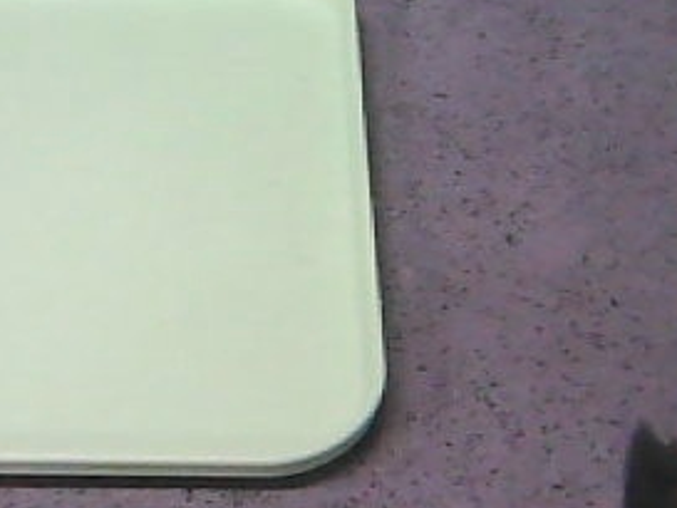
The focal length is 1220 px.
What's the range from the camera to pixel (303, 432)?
334 mm
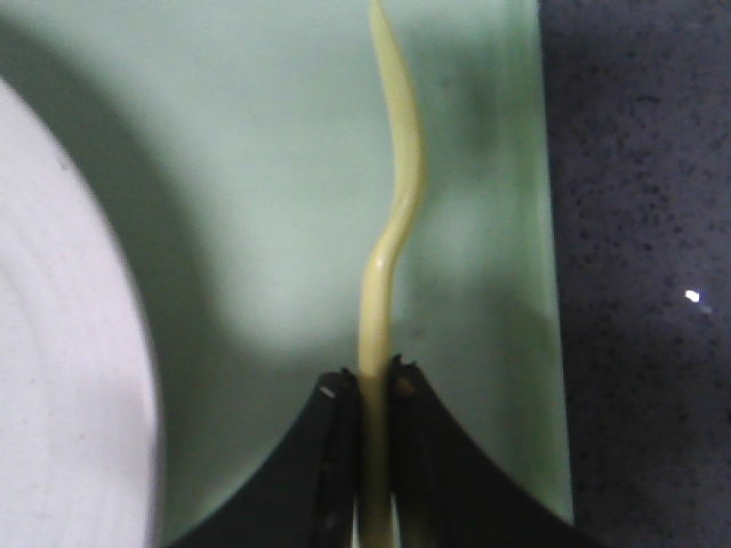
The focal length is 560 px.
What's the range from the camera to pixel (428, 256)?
141 mm
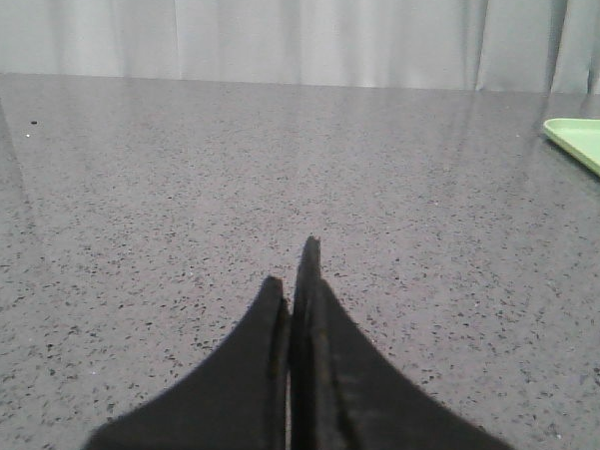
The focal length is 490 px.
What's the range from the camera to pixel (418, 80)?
719 mm
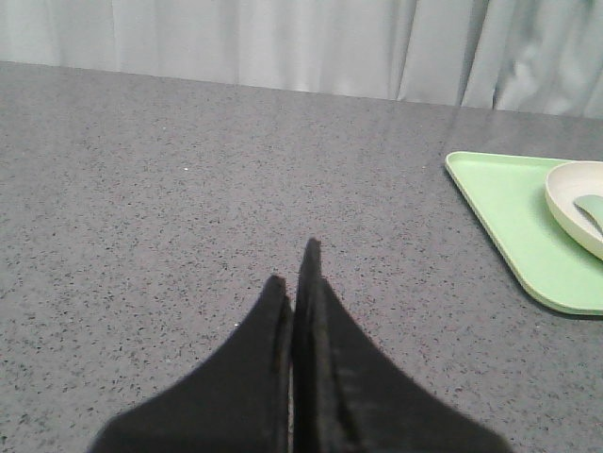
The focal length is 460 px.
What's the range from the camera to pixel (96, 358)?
291 mm
